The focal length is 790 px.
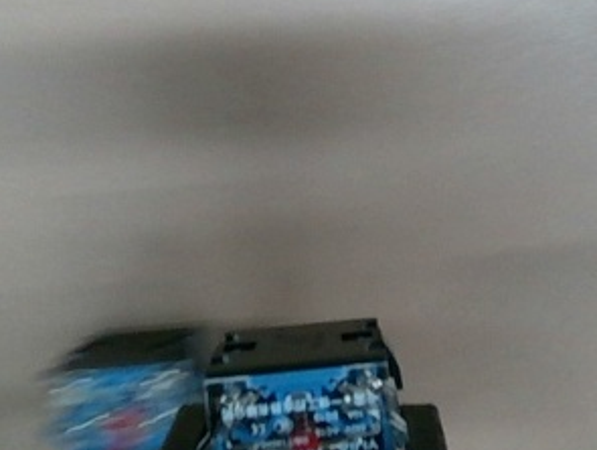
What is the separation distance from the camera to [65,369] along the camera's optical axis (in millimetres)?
207

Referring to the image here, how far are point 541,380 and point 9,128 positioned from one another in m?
0.161

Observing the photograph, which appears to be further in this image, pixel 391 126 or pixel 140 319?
pixel 140 319

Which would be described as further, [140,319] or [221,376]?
[140,319]

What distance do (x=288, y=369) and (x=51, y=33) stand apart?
0.395ft

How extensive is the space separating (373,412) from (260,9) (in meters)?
0.110

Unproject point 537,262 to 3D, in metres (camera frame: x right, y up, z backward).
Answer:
(0.065, -0.010, -0.209)

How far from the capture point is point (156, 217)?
0.218m

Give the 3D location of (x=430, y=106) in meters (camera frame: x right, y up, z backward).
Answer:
(0.035, 0.031, -0.202)

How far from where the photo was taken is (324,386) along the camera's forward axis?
138mm

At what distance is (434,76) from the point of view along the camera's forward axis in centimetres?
20.0

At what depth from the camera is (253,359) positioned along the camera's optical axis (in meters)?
0.144

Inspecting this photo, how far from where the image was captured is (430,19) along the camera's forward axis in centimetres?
19.6

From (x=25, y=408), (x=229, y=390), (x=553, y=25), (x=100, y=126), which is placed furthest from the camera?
(x=25, y=408)

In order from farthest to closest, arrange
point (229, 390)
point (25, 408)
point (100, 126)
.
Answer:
point (25, 408) → point (100, 126) → point (229, 390)

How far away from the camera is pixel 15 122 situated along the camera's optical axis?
216 mm

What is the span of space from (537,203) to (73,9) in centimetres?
13.3

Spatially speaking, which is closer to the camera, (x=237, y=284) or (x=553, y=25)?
(x=553, y=25)

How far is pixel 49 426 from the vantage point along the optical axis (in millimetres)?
238

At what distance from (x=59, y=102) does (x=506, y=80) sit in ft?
0.390

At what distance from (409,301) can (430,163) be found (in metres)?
0.039

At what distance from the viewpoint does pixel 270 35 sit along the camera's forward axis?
0.663 feet

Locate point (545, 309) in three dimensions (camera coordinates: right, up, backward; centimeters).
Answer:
(6.8, -2.3, -21.2)
